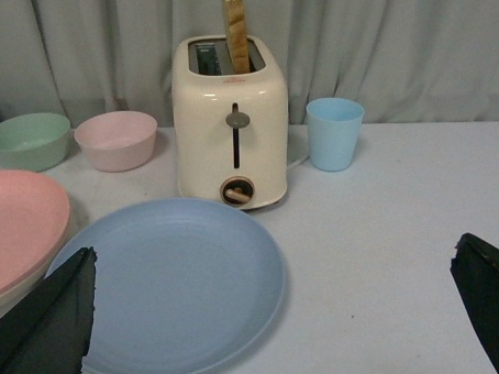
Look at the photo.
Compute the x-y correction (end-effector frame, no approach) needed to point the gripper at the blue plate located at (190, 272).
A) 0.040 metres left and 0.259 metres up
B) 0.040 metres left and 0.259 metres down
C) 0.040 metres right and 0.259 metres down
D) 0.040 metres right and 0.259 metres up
B) 0.040 metres left and 0.259 metres down
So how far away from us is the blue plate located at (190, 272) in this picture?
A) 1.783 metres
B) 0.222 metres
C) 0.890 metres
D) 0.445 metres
D) 0.445 metres
